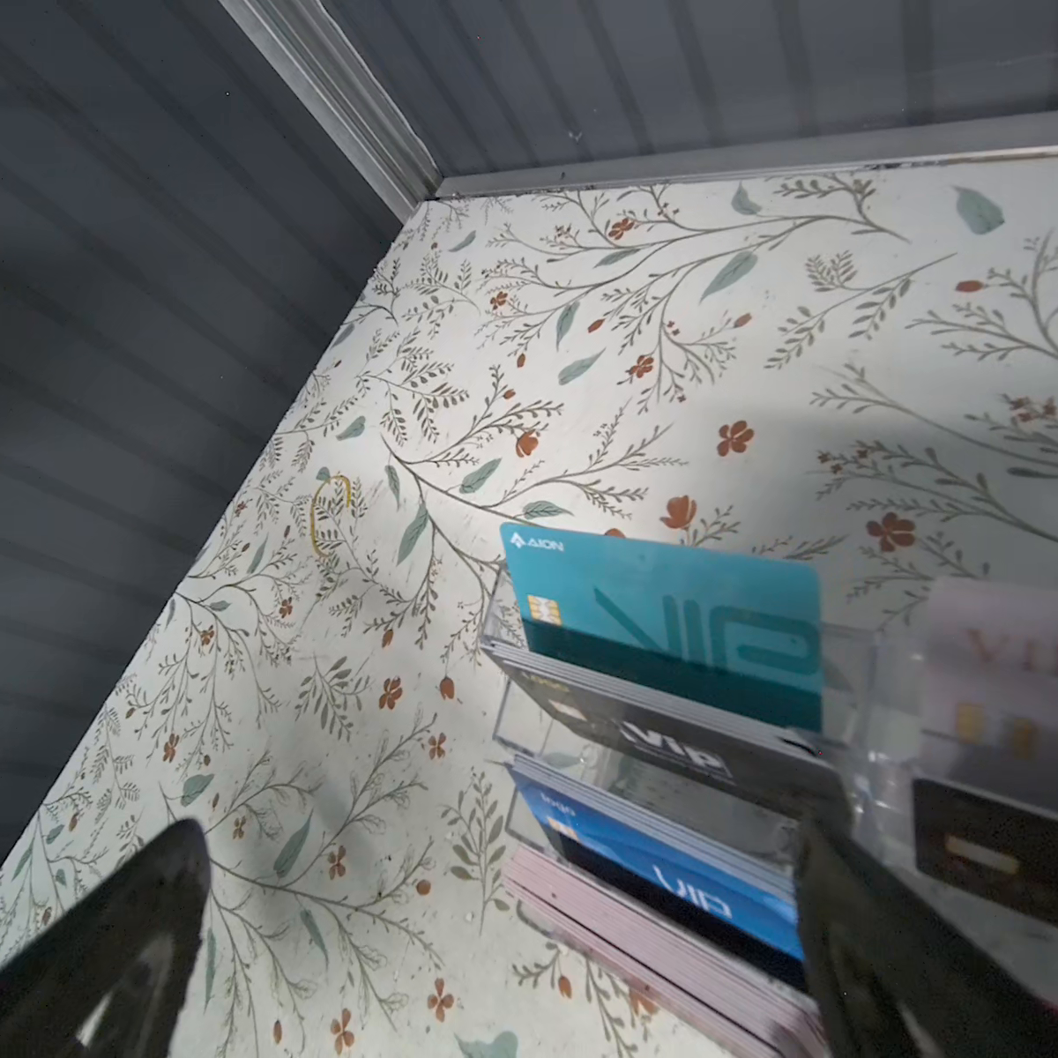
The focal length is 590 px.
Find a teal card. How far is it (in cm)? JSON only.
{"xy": [696, 622], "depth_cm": 14.3}
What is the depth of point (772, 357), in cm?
27.4
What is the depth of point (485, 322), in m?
0.42
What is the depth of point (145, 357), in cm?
50.0
